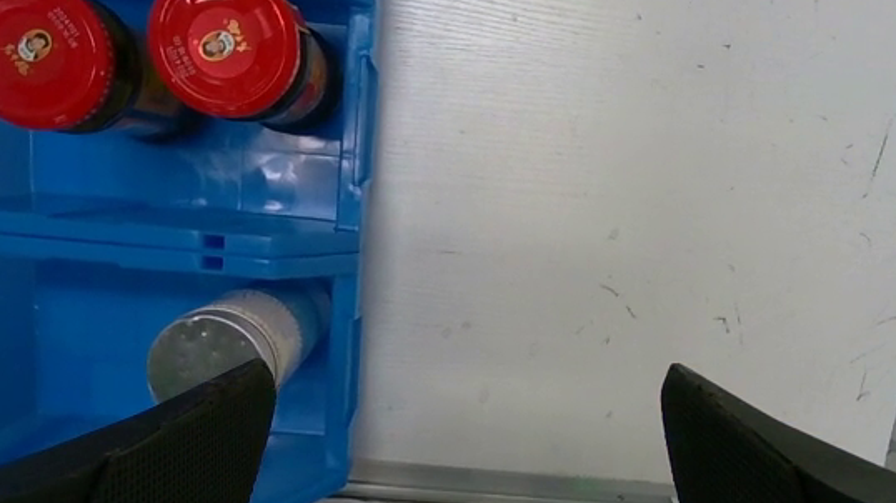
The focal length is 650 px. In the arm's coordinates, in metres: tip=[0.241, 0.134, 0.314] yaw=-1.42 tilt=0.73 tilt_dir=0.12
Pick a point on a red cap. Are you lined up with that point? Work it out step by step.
Red cap: at (35, 44)
Spot straight below the gripper: (470, 257)
Error right in the picture ≈ -0.192 m
Error up in the picture ≈ 0.106 m
Picture right, in the arm's axes = (cos(yaw), sin(yaw)) = (cos(-1.42), sin(-1.42)) = (0.150, -0.989)
Picture up, in the arm's axes = (-sin(yaw), cos(yaw)) = (0.989, 0.150)
Move = error right × picture right + error up × picture up = -0.192 × (0.150, -0.989) + 0.106 × (0.989, 0.150) = (0.076, 0.206) m
New position = tip + move = (0.241, 0.134) + (0.076, 0.206) = (0.317, 0.340) m
Distance to move = √(0.076² + 0.206²) = 0.220 m
Lined up (within 0.02 m)? 0.220 ≥ 0.02, so no
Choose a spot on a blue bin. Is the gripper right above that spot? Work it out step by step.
Blue bin: at (102, 235)
Spot straight below the gripper: (470, 257)
Error right in the picture ≈ -0.186 m
Error up in the picture ≈ 0.020 m
Picture right, in the arm's axes = (cos(yaw), sin(yaw)) = (cos(-1.42), sin(-1.42)) = (0.150, -0.989)
Picture up, in the arm's axes = (-sin(yaw), cos(yaw)) = (0.989, 0.150)
Move = error right × picture right + error up × picture up = -0.186 × (0.150, -0.989) + 0.020 × (0.989, 0.150) = (-0.008, 0.187) m
New position = tip + move = (0.241, 0.134) + (-0.008, 0.187) = (0.233, 0.321) m
Distance to move = √((-0.008)² + 0.187²) = 0.187 m
Lined up (within 0.02 m)? 0.187 ≥ 0.02, so no
